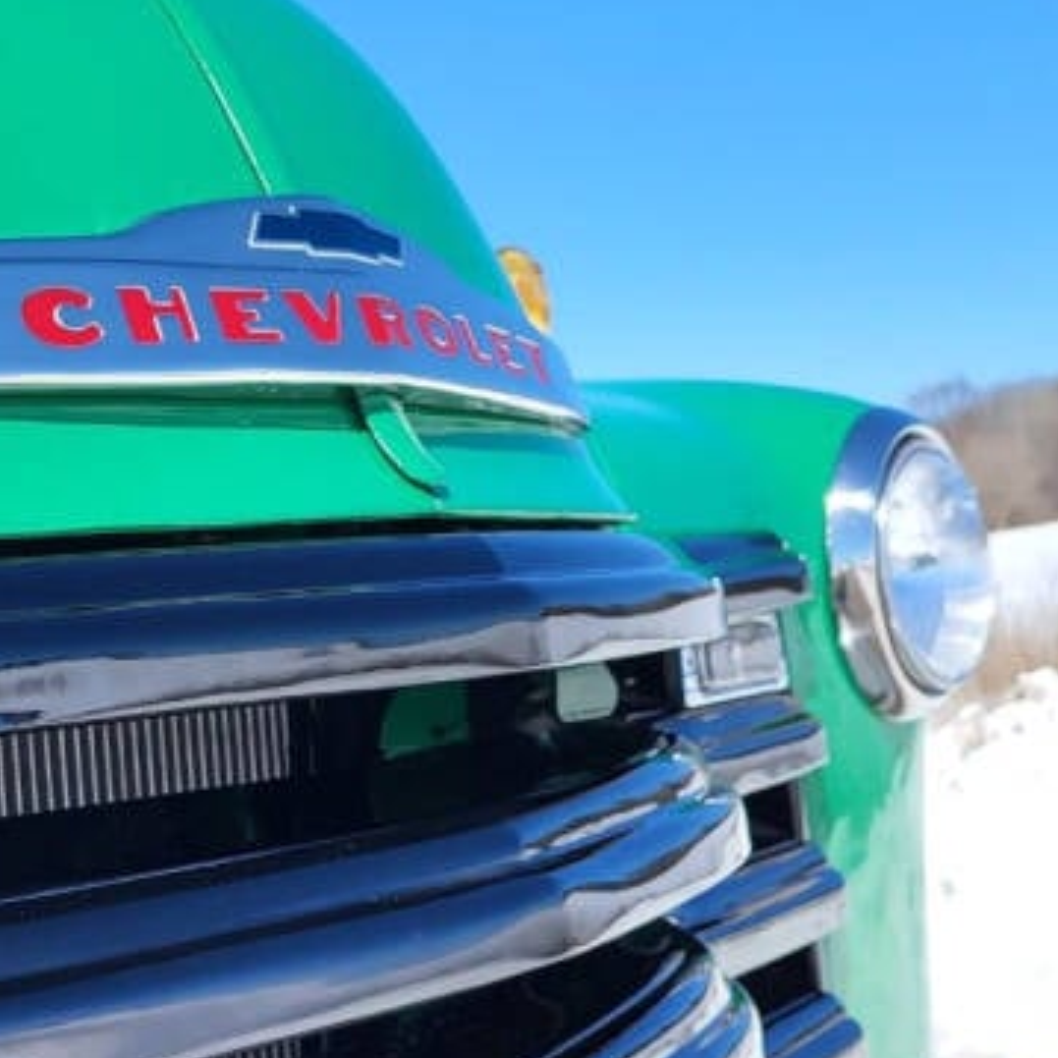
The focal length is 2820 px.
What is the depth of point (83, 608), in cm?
108.7
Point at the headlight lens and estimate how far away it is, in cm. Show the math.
Location: (909, 564)
Edge pixels: (891, 411), (920, 711)
Size in pixels = sqrt((920 - 891)^2 + (711 - 411)^2) = 301 px
Physical size: about 19.6 cm
Distance = focal length * physical size / size in pixels = 2820 * 19.6 / 301 = 183.6 cm
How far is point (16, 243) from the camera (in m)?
1.154
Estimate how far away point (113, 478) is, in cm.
114.4
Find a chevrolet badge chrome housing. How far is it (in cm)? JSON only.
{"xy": [160, 316], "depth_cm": 116.9}
